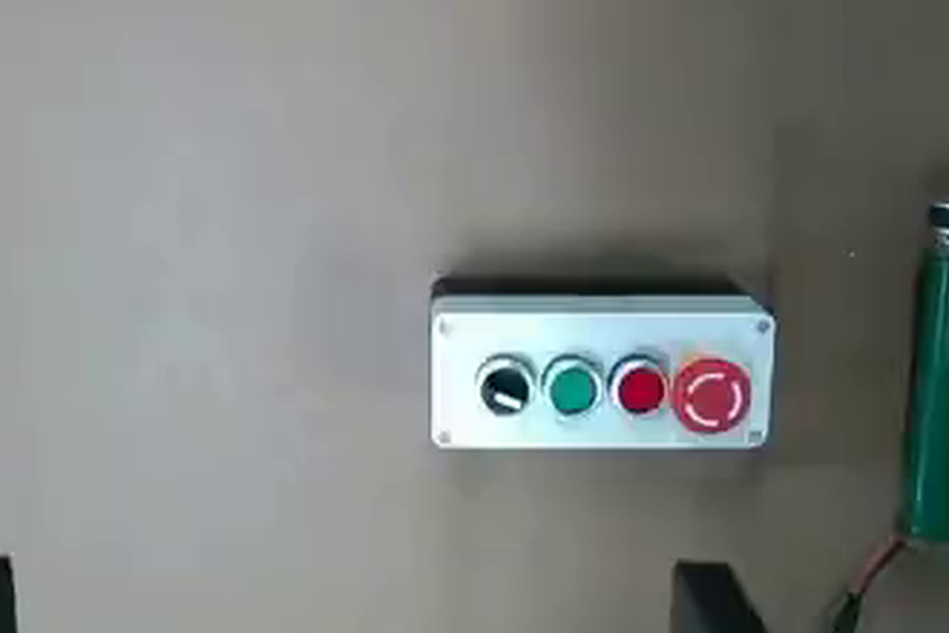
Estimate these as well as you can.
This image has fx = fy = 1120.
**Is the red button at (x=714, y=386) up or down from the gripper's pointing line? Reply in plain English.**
In the gripper's own frame, pointing straight at the red button at (x=714, y=386) requires the gripper to move down.

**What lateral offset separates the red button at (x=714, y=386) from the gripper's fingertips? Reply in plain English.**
Laterally, the red button at (x=714, y=386) lies away from the gripper tips by 5.9 in right.

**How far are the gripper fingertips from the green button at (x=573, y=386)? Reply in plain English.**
From the fingertips, the distance to the green button at (x=573, y=386) comes to 15.9 in.

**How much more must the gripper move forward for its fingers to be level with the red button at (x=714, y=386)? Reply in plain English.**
The gripper's remaining advance to be level with the red button at (x=714, y=386) is 15.0 in.

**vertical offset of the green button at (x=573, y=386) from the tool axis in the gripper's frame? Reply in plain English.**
The up/down offset of the green button at (x=573, y=386) from the tool axis, in gripper coordinates, is 3.2 in down.

